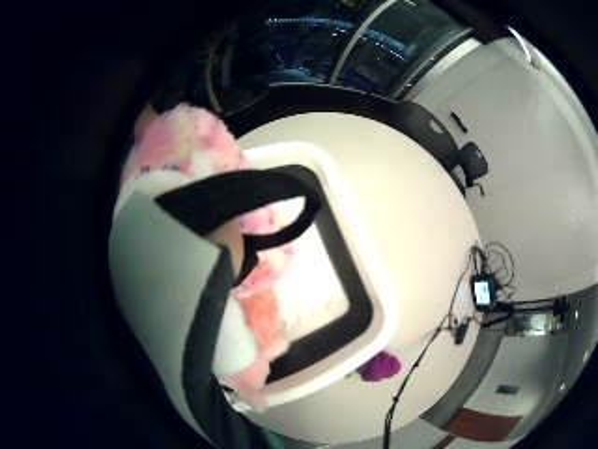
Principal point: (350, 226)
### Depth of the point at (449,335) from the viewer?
About 374 millimeters

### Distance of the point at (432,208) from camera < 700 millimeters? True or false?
True

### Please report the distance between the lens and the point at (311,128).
About 431 millimeters

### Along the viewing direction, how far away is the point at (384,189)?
About 436 millimeters

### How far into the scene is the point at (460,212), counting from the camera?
About 565 millimeters

